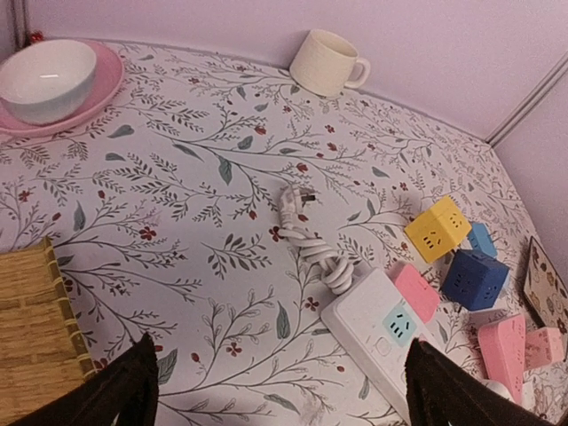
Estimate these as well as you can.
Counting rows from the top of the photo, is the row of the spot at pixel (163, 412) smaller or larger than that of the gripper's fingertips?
The row number is larger for the spot at pixel (163, 412).
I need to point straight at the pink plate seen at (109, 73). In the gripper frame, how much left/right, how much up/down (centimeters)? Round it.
In the gripper frame, pointing the fingers straight at the pink plate seen at (109, 73) calls for a shift of 22 cm to the left and 11 cm up.
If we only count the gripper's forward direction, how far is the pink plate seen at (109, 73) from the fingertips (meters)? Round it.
Roughly 0.30 m ahead of the tips.
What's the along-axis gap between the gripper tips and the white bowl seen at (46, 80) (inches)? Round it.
Close to 9 in.
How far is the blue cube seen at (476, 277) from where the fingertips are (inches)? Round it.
12 in in a straight line.
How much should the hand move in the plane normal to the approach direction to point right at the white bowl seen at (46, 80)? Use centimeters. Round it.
It's 28 cm to the left and 11 cm up.
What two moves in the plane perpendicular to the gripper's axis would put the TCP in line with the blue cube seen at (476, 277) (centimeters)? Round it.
In the gripper's own frame, pointing the fingers straight at the blue cube seen at (476, 277) calls for a shift of 23 cm to the right and 12 cm down.
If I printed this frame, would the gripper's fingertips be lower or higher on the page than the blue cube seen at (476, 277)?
The gripper's fingertips are lower in the frame.
